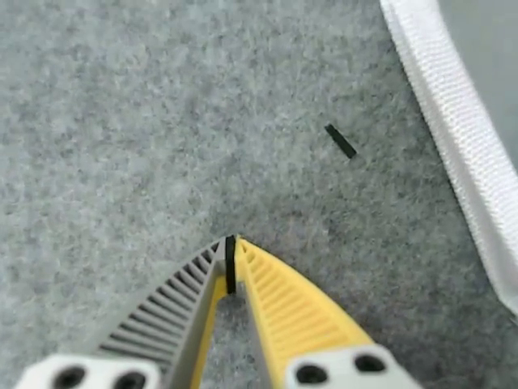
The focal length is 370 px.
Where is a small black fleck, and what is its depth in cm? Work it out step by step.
Pixel: (340, 140)
Endpoints: (327, 125), (353, 156)
Apparent span = √((353 - 327)² + (156 - 125)²) = 40 px
Physical span ≈ 1.3 cm
Depth = focal length · physical span / apparent span = 370 · 1.3 / 40 = 12.0 cm
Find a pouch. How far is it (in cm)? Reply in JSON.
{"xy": [453, 129], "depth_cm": 9.6}
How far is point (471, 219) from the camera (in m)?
0.113
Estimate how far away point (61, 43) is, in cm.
11.6
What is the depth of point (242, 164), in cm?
11.8
